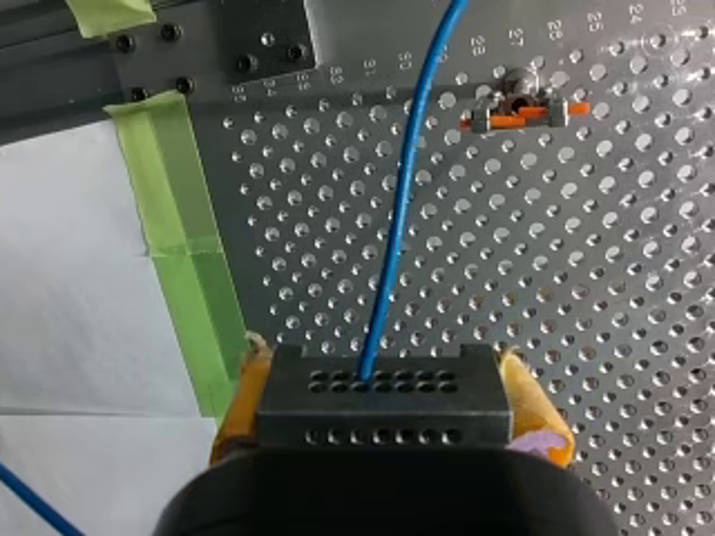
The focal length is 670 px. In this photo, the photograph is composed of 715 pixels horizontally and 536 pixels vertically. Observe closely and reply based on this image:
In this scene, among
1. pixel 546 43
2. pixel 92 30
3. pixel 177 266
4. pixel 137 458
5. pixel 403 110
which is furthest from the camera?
pixel 137 458

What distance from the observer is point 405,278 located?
41.5 centimetres

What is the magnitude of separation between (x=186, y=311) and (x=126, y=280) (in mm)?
46

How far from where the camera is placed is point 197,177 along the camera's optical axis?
0.421 m

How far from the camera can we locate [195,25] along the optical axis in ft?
1.284

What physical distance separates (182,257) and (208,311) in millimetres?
39

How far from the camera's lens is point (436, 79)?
1.223 feet

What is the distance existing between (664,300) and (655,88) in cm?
11.8

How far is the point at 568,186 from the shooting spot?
37.9 cm

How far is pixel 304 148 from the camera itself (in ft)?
1.316

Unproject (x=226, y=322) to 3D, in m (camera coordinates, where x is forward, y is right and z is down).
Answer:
(0.448, -0.087, 0.036)

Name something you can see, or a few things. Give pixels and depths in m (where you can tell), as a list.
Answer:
- blue cable [403,202]
- orange-tipped clip [523,115]: 0.217 m
- black connector [383,396]

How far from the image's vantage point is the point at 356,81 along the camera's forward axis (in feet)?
1.256

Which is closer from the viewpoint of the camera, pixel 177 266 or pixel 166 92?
pixel 166 92

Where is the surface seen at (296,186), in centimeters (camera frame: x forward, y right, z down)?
(40.9, -3.7, -4.9)

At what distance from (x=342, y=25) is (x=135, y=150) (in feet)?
0.497

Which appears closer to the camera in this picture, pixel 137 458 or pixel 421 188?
pixel 421 188

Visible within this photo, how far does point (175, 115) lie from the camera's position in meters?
0.411
